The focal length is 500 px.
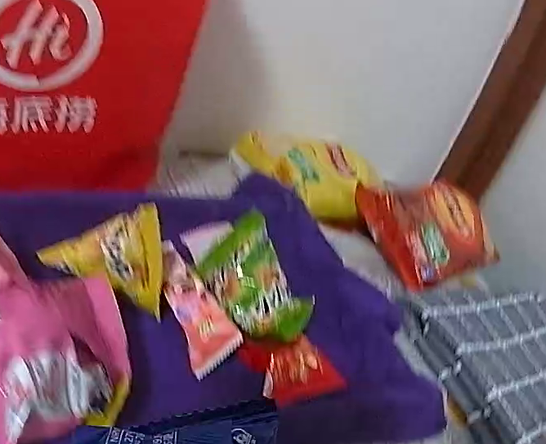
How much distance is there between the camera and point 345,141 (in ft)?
2.134

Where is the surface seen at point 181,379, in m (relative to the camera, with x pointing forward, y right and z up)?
(0.282, -0.054, -0.093)

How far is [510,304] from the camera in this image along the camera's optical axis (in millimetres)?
485

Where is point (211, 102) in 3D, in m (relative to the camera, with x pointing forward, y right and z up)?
(0.534, -0.061, 0.131)

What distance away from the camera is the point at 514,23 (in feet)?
2.030

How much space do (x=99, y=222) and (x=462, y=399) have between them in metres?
0.308

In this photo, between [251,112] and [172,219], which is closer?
[172,219]

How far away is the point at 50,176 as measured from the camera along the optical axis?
376 mm

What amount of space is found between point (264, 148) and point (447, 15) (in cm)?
31.5

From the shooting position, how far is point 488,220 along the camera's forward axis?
0.722 meters

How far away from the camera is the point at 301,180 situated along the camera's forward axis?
474 mm

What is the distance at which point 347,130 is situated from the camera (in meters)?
0.639

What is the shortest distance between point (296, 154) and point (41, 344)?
0.357m

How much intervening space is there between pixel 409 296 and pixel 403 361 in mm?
103

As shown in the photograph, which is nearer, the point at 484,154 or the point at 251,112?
the point at 251,112

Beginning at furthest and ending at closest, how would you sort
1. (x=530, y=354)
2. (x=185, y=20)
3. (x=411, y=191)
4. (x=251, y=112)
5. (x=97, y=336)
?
1. (x=251, y=112)
2. (x=411, y=191)
3. (x=530, y=354)
4. (x=185, y=20)
5. (x=97, y=336)

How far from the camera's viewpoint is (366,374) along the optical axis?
0.324m

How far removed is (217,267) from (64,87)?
170 mm

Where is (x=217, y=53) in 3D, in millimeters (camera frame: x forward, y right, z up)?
(503, -48, 178)

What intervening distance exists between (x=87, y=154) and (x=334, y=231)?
0.257 metres

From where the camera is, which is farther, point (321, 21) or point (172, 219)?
point (321, 21)

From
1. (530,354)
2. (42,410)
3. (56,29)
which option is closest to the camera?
(42,410)

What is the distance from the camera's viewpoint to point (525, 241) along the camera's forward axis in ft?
2.176
